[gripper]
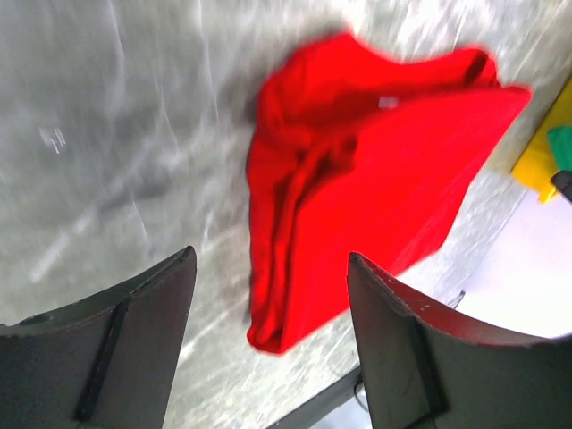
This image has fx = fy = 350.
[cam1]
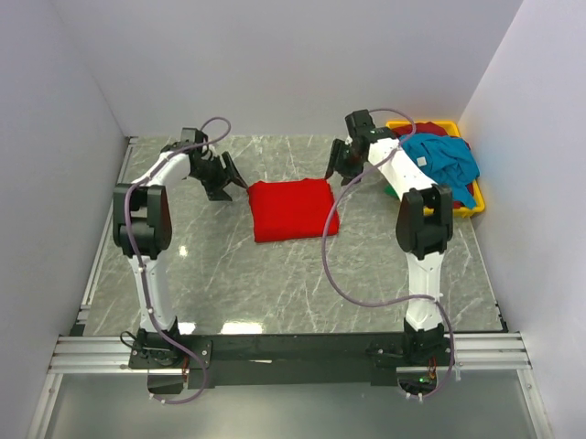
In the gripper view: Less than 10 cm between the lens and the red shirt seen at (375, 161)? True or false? false
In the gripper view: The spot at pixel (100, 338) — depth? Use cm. 7.4
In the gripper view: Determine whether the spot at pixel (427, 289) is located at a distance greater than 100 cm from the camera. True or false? false
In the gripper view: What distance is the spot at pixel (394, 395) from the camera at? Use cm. 8.6
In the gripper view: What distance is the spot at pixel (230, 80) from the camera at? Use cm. 15.8
